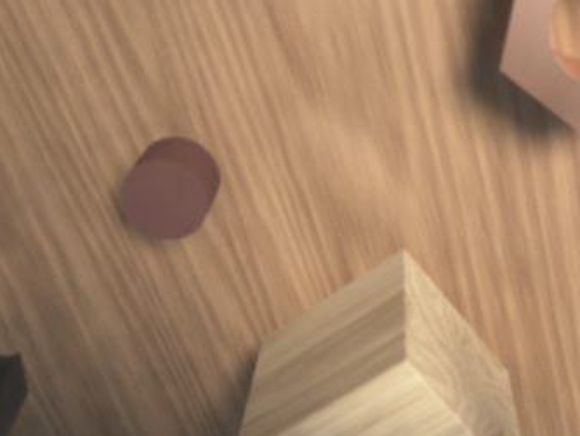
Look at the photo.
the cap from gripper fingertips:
6.9 centimetres
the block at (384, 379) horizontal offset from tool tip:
right: 1.1 centimetres
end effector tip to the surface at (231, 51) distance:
8.2 centimetres
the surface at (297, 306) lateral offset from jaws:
left: 0.7 centimetres
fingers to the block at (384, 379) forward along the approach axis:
2.6 centimetres
